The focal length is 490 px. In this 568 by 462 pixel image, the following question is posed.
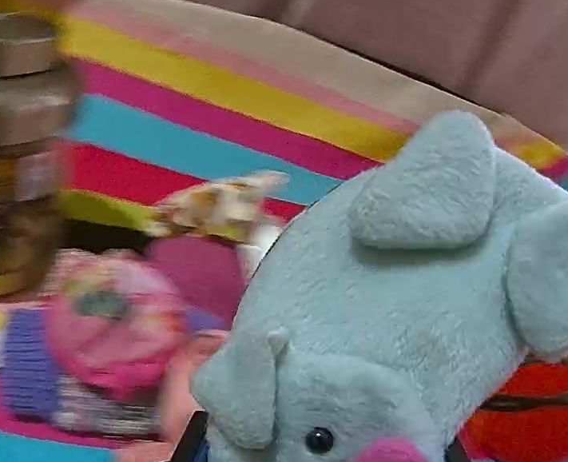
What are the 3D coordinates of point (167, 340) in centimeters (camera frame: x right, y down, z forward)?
(-6.1, 5.5, 24.8)

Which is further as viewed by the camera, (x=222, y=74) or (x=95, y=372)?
(x=222, y=74)

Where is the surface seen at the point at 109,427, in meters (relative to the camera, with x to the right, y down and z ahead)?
(-0.095, 0.101, 0.236)

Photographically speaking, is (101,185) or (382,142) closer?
(101,185)

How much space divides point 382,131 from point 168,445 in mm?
515

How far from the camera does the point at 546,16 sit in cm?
58.1

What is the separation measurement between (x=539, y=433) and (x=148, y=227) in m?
0.347

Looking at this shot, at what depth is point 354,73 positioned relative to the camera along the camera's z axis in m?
0.620

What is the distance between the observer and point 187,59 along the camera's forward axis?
559 millimetres

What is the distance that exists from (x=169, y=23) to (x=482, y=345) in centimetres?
55.6

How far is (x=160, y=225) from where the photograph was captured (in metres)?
0.400

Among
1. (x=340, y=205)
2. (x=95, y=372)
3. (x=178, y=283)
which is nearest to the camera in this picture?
(x=340, y=205)

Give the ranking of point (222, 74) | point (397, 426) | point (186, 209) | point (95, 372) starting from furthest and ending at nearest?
point (222, 74) > point (186, 209) > point (95, 372) > point (397, 426)

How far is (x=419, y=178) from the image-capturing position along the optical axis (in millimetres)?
103

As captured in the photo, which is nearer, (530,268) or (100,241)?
(530,268)

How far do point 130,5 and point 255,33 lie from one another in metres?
0.157

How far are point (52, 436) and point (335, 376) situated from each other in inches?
8.22

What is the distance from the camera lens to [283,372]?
0.097m

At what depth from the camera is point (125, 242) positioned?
1.306ft

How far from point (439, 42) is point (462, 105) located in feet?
0.325

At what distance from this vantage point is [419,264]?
103mm

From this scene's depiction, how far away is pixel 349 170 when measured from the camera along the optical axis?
628 millimetres

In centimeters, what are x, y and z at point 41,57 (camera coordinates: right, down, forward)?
(-14.5, -10.7, 25.8)
